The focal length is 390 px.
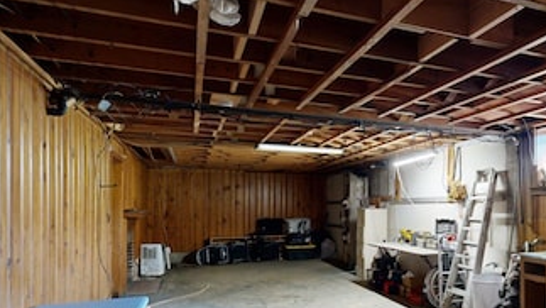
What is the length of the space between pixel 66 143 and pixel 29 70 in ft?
2.68

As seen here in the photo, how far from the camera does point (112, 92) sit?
3.82 metres

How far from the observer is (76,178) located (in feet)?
13.1

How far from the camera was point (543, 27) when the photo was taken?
1.98 metres

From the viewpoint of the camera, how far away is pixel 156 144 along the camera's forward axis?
242 inches

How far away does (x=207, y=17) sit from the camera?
2.14 meters

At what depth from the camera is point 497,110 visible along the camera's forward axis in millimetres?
3634

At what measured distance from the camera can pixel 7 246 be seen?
2.61 metres

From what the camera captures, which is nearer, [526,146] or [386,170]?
[526,146]

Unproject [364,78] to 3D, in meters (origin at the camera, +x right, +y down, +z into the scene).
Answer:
(0.75, -0.59, 3.09)

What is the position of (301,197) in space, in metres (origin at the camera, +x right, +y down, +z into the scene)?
(0.93, 1.27, 11.18)

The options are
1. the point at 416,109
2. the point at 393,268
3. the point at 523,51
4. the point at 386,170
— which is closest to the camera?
the point at 523,51

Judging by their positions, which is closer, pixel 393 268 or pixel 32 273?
pixel 32 273

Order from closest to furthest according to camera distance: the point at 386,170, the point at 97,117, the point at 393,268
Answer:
the point at 97,117
the point at 393,268
the point at 386,170

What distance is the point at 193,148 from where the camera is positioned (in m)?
6.54

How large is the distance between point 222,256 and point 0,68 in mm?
7645

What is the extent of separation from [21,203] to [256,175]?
8.24 meters

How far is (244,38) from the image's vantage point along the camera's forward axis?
7.93ft

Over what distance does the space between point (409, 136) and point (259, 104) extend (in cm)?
227

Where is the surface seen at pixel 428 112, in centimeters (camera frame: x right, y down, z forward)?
(162, -43, 384)

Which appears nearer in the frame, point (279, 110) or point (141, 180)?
point (279, 110)

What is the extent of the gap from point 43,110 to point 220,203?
7527mm

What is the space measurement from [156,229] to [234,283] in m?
3.75
